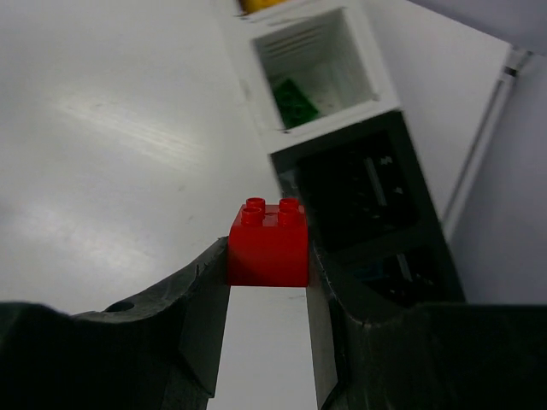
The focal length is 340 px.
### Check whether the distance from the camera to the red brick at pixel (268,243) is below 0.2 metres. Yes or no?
Yes

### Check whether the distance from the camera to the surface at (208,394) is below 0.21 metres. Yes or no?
Yes

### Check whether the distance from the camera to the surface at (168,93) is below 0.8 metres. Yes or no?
Yes

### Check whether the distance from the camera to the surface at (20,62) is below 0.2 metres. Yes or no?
No

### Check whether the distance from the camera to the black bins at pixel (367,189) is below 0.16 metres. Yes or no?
No

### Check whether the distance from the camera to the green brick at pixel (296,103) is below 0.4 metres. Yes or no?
Yes

